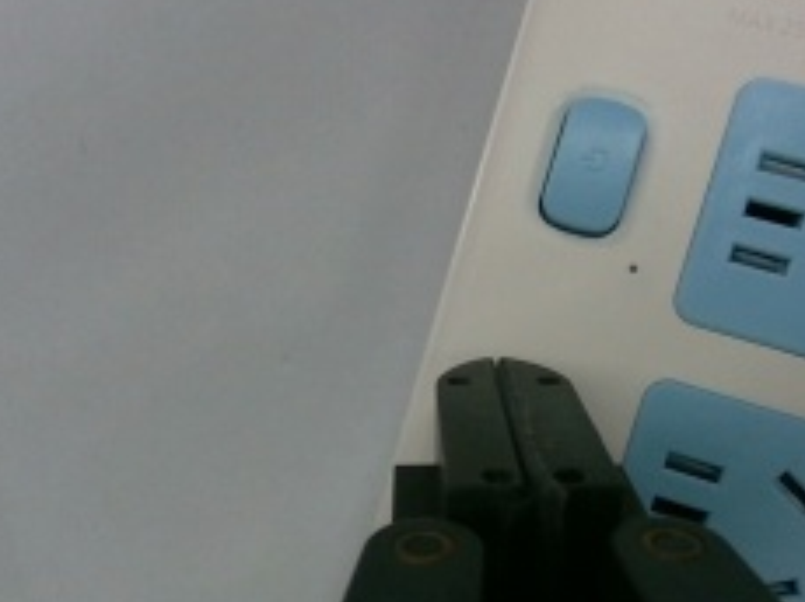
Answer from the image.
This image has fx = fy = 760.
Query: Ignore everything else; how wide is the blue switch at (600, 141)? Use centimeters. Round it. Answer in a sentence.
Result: In reality, the blue switch at (600, 141) is 1 cm wide.
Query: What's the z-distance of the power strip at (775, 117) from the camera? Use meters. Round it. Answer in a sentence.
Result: The distance between the lens and the power strip at (775, 117) is 0.10 m.
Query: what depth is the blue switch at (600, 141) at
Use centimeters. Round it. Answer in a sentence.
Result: The depth of the blue switch at (600, 141) is 10 cm.
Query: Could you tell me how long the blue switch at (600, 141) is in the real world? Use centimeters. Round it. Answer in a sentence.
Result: The maximum extent of the blue switch at (600, 141) is roughly 2 cm.
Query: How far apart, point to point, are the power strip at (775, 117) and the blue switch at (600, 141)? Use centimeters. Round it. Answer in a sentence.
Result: From the power strip at (775, 117) to the blue switch at (600, 141) it is 2 cm.
